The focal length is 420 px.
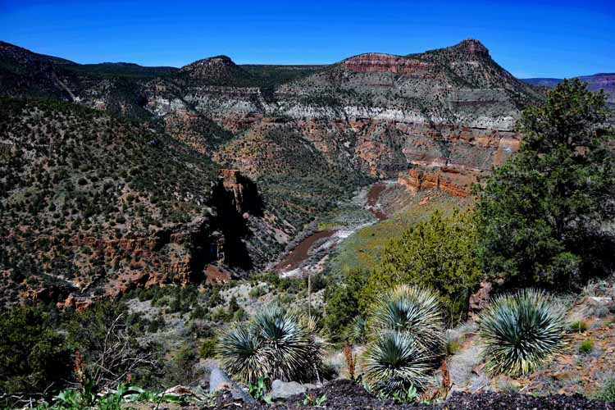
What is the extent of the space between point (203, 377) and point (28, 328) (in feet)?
23.9

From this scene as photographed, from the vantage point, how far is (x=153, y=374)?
17.2m

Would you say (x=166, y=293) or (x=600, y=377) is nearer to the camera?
(x=600, y=377)

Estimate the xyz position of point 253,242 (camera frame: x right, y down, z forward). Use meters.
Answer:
(-6.17, 4.28, 48.47)

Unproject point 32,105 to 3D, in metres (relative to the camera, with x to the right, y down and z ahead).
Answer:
(-25.66, -9.29, 39.38)

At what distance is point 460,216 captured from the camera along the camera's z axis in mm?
19219

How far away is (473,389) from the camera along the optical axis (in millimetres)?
7852

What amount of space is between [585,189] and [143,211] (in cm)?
2890

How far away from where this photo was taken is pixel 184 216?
34219 mm

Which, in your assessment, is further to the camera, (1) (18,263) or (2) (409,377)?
(1) (18,263)

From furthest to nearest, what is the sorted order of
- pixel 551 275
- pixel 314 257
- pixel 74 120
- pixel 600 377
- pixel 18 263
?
pixel 314 257, pixel 74 120, pixel 18 263, pixel 551 275, pixel 600 377

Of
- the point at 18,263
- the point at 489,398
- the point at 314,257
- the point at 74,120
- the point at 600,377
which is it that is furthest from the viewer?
the point at 314,257

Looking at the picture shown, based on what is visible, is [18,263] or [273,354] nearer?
[273,354]

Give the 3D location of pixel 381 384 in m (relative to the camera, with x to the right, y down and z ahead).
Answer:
(1.60, 3.88, 9.10)

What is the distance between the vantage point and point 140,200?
3391 centimetres

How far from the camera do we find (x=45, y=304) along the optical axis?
25.9 meters

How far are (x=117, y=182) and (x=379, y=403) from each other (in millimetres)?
32852

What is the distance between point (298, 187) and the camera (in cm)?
7788

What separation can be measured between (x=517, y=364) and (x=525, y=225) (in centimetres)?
734

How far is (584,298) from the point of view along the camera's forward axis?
12.2 m

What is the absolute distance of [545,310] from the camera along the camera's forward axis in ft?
28.6

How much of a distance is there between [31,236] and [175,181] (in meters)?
12.4

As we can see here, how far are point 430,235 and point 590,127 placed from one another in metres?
6.79
